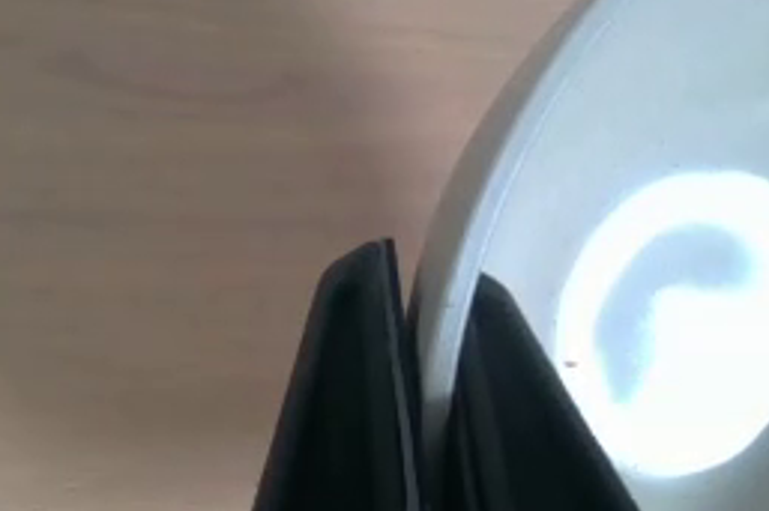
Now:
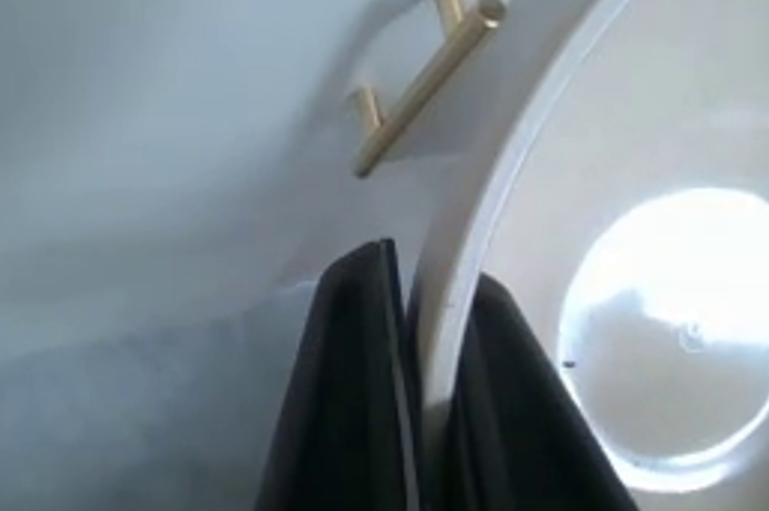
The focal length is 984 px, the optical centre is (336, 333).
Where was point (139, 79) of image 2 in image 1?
out of view
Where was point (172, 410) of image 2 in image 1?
out of view
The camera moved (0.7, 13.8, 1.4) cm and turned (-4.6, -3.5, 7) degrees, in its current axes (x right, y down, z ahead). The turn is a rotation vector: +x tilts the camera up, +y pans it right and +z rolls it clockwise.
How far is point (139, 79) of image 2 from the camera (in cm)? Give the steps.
Match in image 1: out of view, so can't triangulate
Estimated depth ~ 34.5 cm
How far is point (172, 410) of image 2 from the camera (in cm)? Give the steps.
Match in image 1: out of view, so can't triangulate
Estimated depth ~ 95.3 cm
